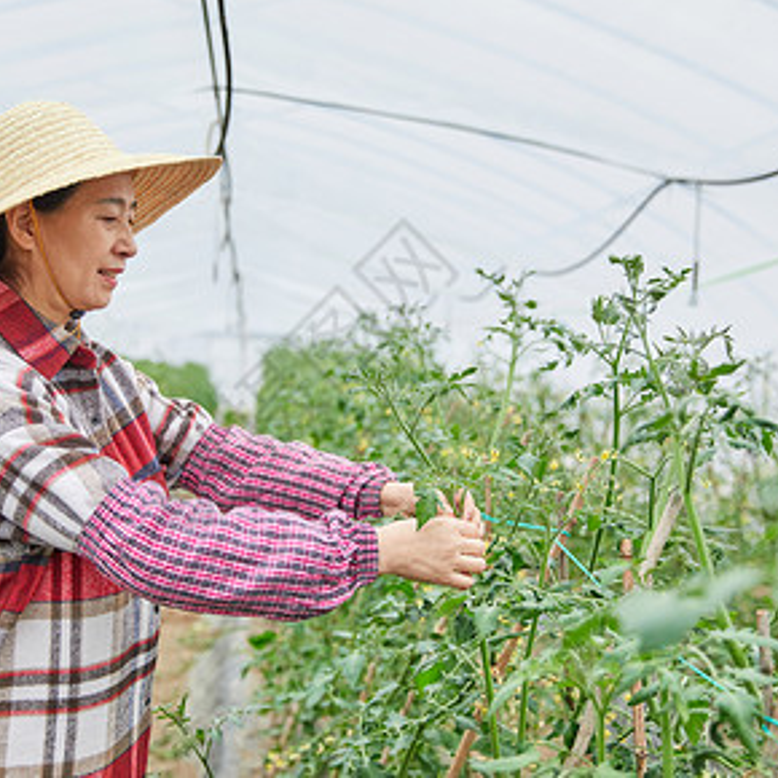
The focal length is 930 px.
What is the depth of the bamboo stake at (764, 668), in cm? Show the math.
Opposite edges: (762, 608), (770, 714)
True size ~ 9.2 cm
Size in pixels = sqrt((770 - 762)**2 + (714 - 608)**2) = 106 px
Distance from the camera = focal length * true size / size in pixels = 930 * 9.2 / 106 = 80.7 cm
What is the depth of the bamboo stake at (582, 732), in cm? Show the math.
Opposite edges: (591, 701), (564, 774)
True size ~ 7.2 cm
Size in pixels = sqrt((591 - 564)**2 + (774 - 701)**2) = 78 px
Distance from the camera = focal length * true size / size in pixels = 930 * 7.2 / 78 = 85.8 cm
